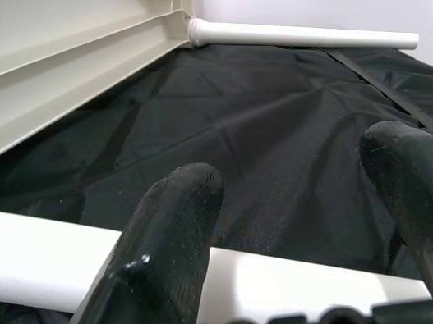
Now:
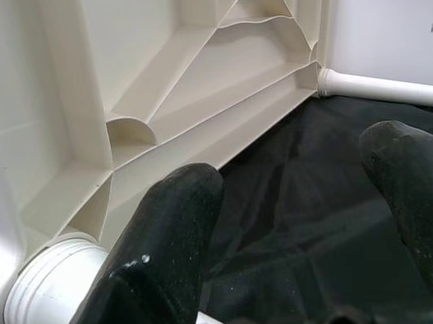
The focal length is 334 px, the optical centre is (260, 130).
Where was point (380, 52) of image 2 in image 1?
out of view
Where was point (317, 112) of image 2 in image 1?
[188, 60]
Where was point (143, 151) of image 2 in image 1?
out of view
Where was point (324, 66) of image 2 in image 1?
[193, 16]
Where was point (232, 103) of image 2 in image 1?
[72, 46]
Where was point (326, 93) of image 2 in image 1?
[198, 42]
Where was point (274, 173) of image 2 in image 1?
[131, 113]
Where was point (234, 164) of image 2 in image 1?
[91, 109]
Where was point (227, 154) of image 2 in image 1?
[78, 99]
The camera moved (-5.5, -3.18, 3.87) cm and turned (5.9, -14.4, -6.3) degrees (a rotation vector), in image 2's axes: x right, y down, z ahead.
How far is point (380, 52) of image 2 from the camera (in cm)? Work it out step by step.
Same point in image 1: out of view, so can't triangulate
Depth by eye: about 55.5 cm
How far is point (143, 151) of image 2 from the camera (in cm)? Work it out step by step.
Same point in image 1: out of view, so can't triangulate
Depth by eye: about 20.3 cm
